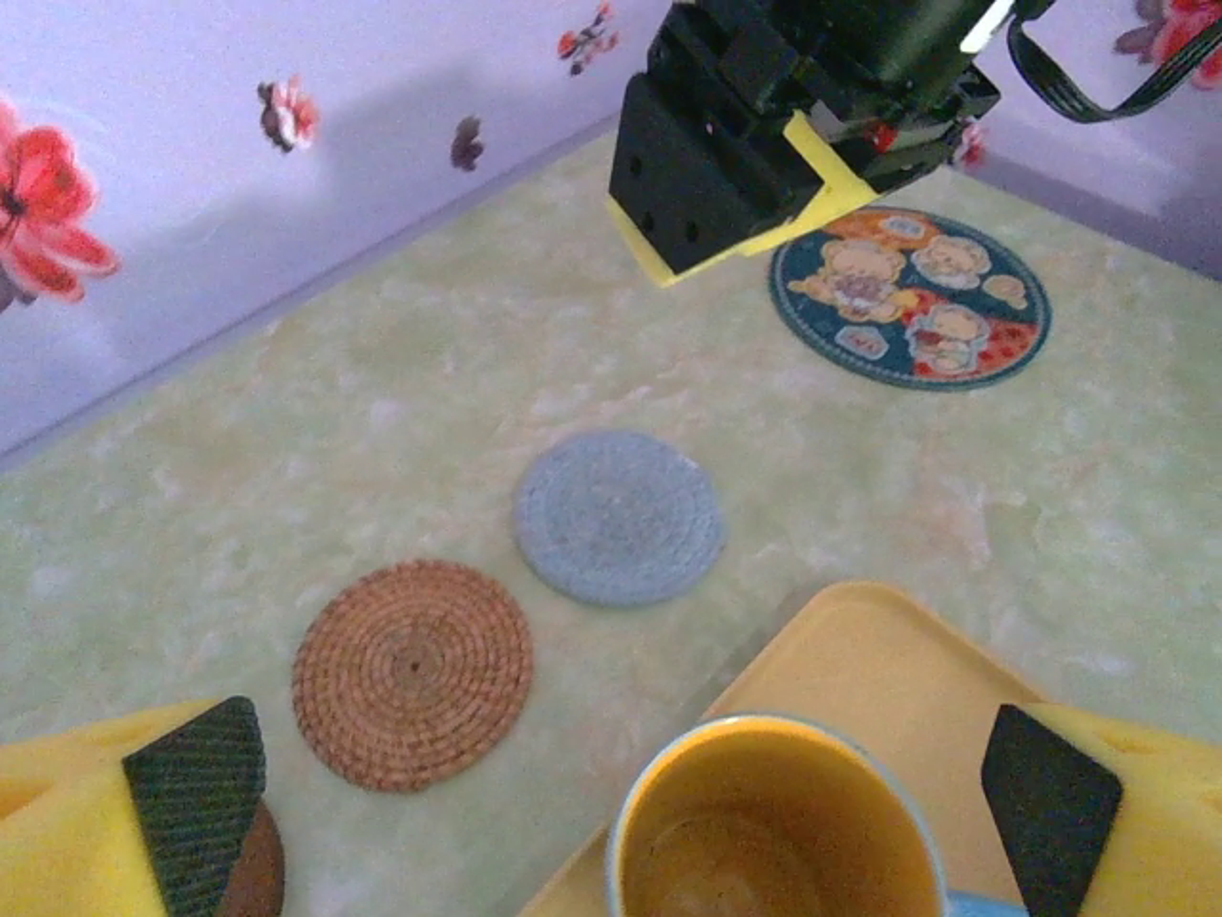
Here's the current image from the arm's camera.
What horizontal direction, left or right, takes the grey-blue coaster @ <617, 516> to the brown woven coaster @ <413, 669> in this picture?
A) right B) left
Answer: B) left
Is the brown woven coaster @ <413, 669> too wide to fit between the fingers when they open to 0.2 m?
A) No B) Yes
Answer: A) No
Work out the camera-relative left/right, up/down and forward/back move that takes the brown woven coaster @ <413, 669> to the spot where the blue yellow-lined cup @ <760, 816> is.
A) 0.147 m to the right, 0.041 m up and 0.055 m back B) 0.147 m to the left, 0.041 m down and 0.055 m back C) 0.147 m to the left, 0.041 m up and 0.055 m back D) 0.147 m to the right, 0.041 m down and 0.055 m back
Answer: D) 0.147 m to the right, 0.041 m down and 0.055 m back
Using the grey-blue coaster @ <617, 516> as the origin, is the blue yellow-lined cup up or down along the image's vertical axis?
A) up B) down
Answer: B) down
